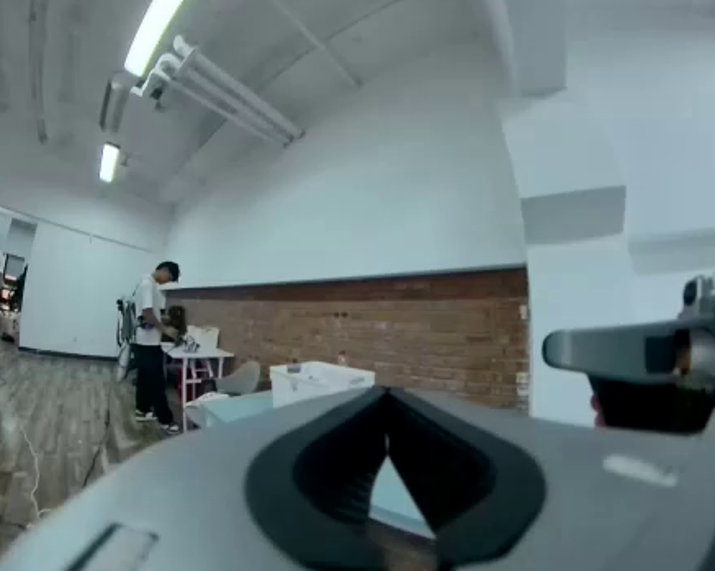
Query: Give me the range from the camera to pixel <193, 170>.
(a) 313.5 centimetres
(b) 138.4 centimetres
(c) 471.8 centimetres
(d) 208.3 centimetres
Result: a
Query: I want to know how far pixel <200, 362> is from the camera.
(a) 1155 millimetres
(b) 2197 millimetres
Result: b
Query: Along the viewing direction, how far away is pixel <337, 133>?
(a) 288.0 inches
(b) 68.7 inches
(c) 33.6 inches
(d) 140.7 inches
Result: b
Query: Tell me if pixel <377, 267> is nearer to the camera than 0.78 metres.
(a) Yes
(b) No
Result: b
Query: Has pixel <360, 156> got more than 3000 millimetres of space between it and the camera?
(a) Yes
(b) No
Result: b
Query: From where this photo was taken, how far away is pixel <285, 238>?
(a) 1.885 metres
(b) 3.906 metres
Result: a
